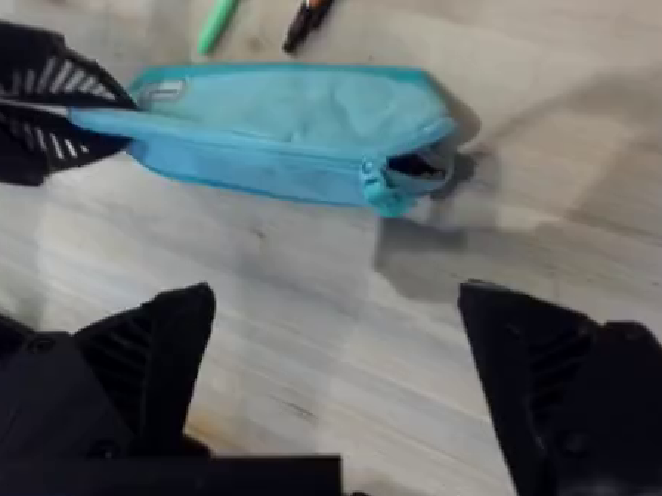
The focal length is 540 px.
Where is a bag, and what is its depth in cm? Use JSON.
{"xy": [324, 133], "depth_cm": 27.1}
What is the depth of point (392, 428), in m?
0.389
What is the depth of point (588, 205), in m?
0.308
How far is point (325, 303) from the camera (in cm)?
38.6
